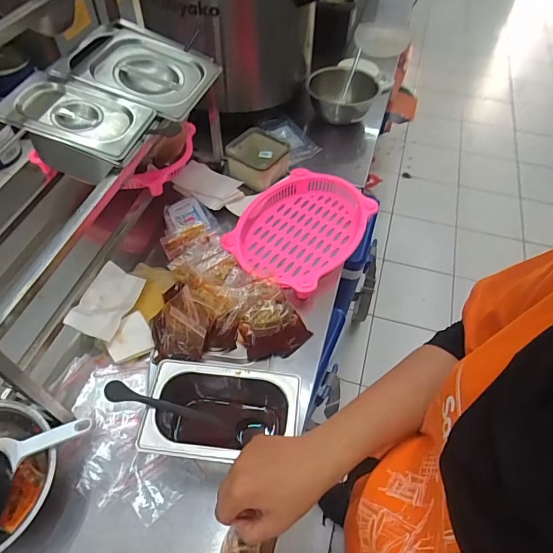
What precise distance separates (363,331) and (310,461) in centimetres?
123.2

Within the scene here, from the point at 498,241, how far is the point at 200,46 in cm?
155.8

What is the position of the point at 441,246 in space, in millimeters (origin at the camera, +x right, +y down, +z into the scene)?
(720, -132, 1863)

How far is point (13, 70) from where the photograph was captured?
2230 mm

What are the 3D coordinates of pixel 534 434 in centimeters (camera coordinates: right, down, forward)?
(14.3, 8.7, 23.6)

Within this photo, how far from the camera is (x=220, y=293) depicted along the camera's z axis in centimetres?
62.3

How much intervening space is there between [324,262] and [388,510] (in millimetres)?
447

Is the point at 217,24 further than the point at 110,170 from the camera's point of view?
Yes

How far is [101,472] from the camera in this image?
0.54m

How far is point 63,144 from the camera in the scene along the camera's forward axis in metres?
0.55

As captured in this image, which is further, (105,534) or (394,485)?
(105,534)

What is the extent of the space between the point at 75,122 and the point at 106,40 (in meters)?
0.20

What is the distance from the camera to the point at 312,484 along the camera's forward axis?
393 millimetres

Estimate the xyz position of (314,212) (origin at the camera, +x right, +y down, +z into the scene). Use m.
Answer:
(0.074, -0.124, 0.830)

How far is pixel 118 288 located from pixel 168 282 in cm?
8.1

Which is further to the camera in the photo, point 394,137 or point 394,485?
point 394,137

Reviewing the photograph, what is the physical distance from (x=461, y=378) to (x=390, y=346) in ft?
4.33

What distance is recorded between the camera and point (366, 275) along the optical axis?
1408mm

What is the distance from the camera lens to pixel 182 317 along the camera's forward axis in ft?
2.00

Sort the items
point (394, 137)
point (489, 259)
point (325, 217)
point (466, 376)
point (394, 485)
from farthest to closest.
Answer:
1. point (394, 137)
2. point (489, 259)
3. point (325, 217)
4. point (394, 485)
5. point (466, 376)

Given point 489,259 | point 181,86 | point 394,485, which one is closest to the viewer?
point 394,485

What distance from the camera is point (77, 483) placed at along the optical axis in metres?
0.54

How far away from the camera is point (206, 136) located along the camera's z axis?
0.95 m
